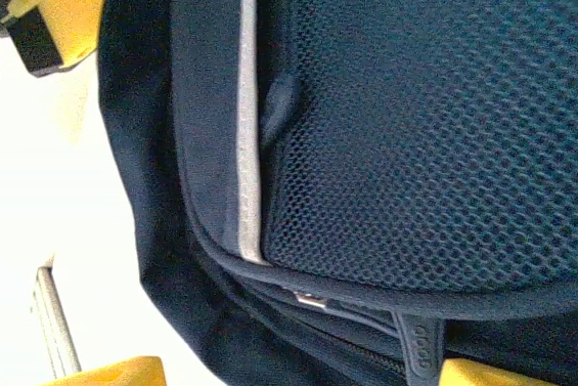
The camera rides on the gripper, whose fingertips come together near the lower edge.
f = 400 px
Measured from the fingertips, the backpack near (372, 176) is 49 mm away.
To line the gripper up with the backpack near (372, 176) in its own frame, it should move 15 mm right and 44 mm up.
